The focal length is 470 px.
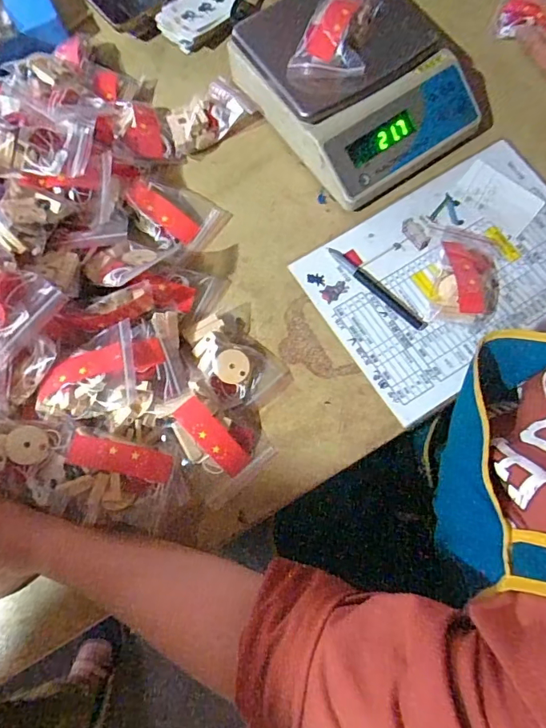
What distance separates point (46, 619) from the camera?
42.6 centimetres

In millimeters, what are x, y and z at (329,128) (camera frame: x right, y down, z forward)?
(60, -250, 496)

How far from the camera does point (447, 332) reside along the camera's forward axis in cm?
48.7

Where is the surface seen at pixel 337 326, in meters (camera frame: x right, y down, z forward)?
(0.068, -0.039, 0.495)

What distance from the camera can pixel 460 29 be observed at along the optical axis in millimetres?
630

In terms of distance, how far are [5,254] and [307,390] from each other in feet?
0.998

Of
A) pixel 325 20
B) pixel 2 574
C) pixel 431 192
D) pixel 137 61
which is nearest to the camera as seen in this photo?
pixel 2 574

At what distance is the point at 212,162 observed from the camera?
0.562 m

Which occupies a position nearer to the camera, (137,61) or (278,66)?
(278,66)

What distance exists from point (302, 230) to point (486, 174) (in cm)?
22.2

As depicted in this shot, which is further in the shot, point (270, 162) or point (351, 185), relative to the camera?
point (270, 162)

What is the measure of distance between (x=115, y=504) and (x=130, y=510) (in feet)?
0.045

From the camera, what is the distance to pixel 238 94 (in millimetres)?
561

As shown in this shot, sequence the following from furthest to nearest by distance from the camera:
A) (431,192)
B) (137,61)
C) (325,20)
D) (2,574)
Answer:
(137,61) → (431,192) → (325,20) → (2,574)

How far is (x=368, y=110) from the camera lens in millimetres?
503

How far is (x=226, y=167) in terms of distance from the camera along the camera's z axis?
560mm

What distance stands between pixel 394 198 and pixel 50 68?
410 millimetres

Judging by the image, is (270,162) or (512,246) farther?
(270,162)

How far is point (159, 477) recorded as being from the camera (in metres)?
0.427

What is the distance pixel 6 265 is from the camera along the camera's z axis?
0.403m

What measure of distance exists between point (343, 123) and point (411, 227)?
133 millimetres

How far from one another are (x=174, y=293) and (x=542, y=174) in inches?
17.41

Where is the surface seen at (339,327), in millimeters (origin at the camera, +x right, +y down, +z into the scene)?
(70, -38, 495)
